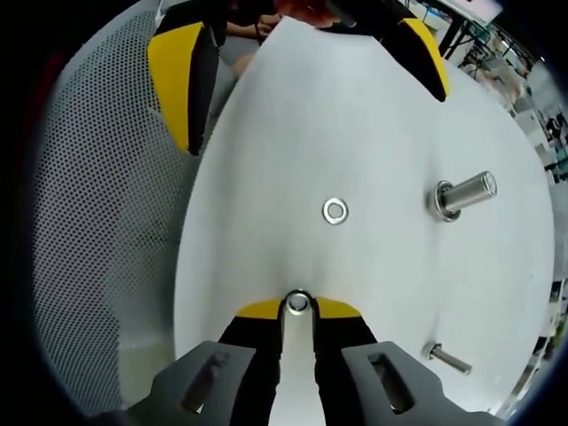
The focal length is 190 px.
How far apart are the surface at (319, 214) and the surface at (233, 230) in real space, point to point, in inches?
about 2.5 in

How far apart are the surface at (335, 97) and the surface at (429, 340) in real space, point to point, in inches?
about 10.0 in

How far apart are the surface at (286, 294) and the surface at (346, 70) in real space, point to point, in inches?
about 9.6 in

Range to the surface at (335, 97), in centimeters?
about 15.7 cm

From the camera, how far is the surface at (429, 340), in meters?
about 0.111 m

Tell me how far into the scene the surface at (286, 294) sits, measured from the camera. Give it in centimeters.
about 12.5 cm

